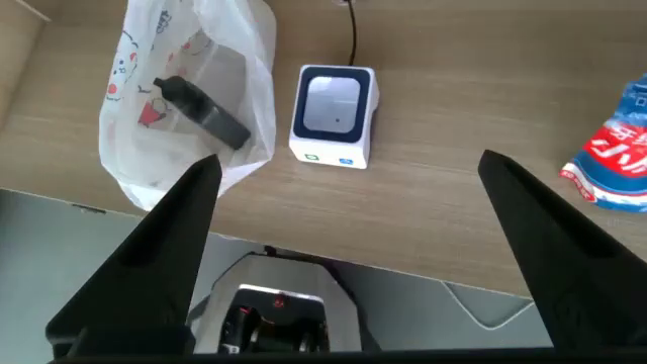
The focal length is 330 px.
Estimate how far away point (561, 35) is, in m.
0.413
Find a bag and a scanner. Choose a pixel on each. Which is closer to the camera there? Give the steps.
Bag: at (243, 40), depth: about 43.6 cm
Scanner: at (334, 114), depth: about 39.1 cm
Compare the depths: 39.1 < 43.6
Answer: scanner
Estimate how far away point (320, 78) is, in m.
0.398
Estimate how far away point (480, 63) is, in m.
0.428
